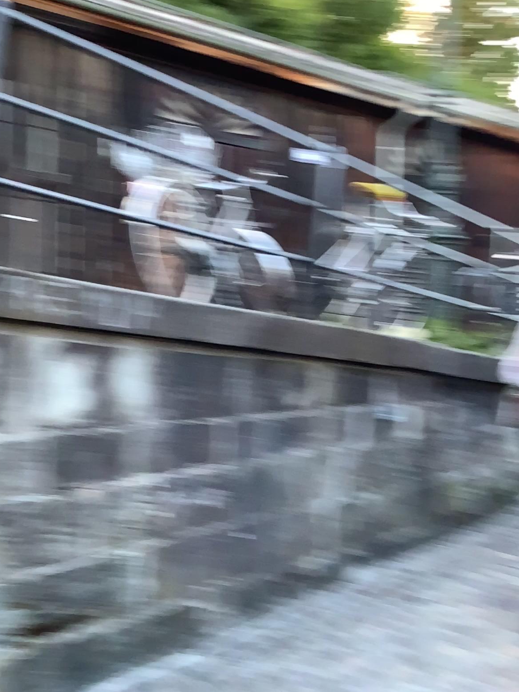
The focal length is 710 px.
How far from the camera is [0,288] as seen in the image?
2408 mm

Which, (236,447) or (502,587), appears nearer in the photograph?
(236,447)

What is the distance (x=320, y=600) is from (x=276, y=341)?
134 cm

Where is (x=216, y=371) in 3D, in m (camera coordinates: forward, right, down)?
(3.21, -0.19, 0.11)

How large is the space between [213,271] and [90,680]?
2237 mm

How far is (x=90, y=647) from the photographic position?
2753 millimetres

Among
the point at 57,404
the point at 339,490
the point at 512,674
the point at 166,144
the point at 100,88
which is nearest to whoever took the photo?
the point at 57,404

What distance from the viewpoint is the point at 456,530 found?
4.48 meters

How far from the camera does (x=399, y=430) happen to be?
427 centimetres

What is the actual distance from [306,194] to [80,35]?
1439 millimetres

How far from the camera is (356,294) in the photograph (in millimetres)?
4543

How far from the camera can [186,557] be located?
3.09m

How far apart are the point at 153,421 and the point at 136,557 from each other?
0.56m

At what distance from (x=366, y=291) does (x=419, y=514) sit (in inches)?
57.4

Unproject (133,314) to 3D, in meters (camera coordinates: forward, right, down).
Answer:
(2.79, -0.50, -0.12)

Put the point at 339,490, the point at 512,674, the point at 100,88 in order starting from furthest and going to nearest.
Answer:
the point at 339,490, the point at 100,88, the point at 512,674

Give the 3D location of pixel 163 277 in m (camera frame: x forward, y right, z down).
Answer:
(3.81, -0.52, -0.37)

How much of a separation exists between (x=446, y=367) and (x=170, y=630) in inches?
91.7

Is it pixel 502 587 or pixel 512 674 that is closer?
pixel 512 674

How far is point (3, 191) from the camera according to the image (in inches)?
105

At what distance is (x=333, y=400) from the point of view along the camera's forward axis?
3818 mm

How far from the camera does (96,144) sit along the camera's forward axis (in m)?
2.90

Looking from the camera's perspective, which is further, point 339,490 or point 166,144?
point 339,490
